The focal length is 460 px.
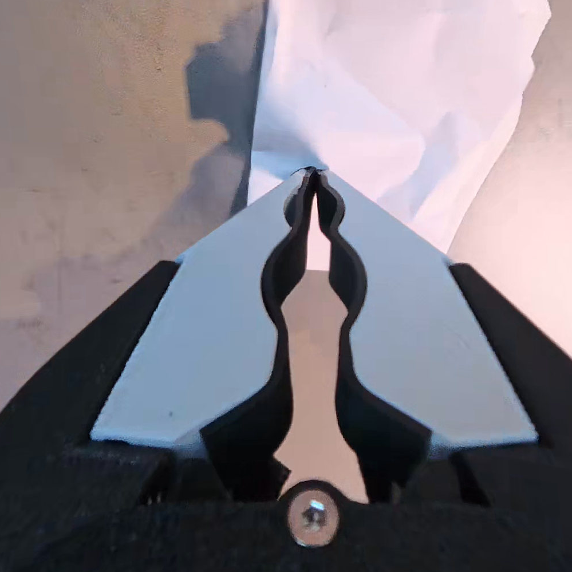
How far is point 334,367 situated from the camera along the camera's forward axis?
218 millimetres

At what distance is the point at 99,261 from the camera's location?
0.170 metres

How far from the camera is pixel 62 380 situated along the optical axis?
0.252ft

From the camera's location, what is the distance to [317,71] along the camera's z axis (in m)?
0.126

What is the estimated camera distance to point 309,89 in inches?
5.07

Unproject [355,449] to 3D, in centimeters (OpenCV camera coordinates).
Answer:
(1.2, 2.6, 8.0)

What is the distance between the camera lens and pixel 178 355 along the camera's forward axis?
79mm

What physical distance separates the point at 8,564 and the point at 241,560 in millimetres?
27

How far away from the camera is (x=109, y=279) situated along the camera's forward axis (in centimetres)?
17.6

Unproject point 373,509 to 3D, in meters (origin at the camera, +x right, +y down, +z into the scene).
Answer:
(0.010, 0.025, 0.056)

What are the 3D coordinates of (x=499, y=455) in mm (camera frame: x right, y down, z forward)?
(29, 22, 65)

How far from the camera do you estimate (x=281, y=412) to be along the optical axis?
0.079m

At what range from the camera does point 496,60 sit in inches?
4.92
